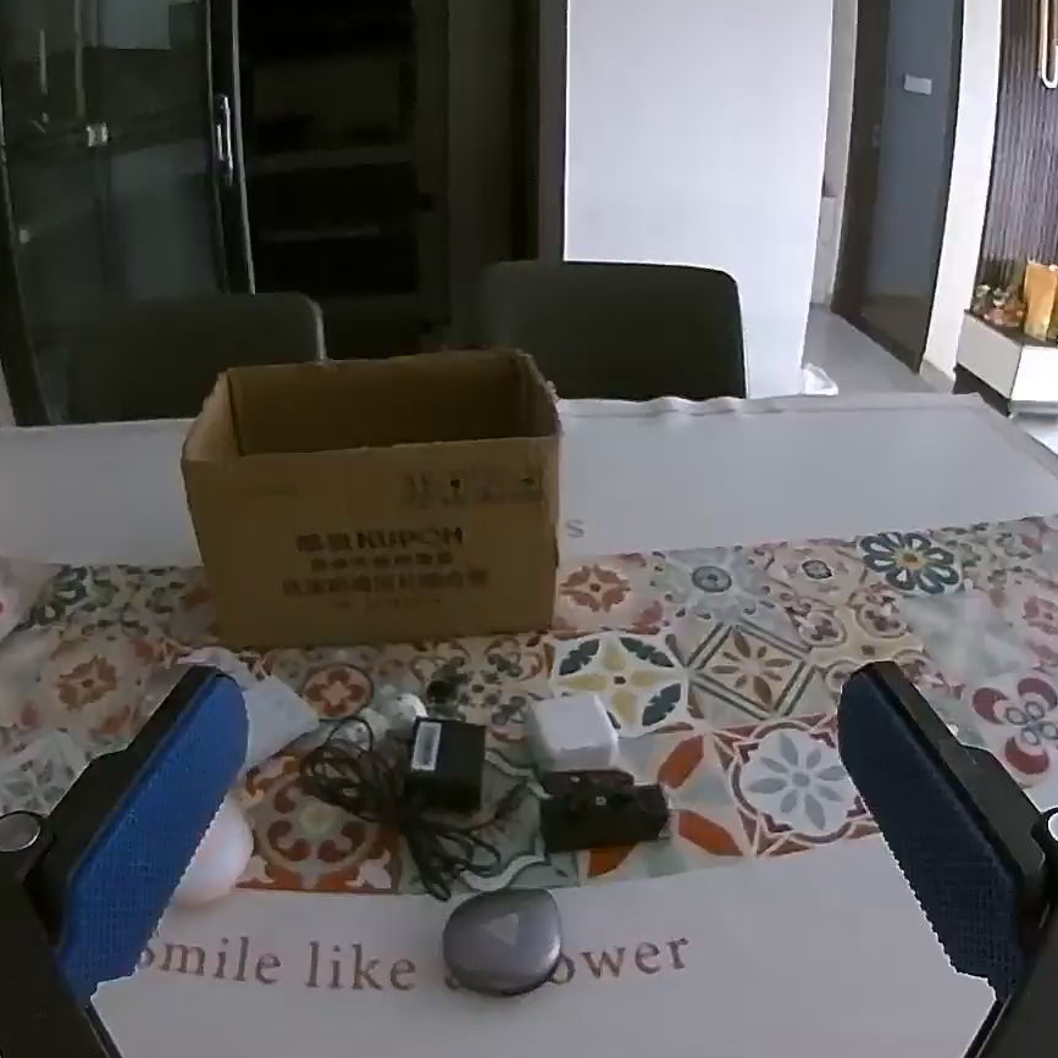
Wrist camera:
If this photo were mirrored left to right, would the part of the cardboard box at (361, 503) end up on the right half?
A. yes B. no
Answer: A.
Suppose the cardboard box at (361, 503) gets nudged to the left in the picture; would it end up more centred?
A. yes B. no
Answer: B.
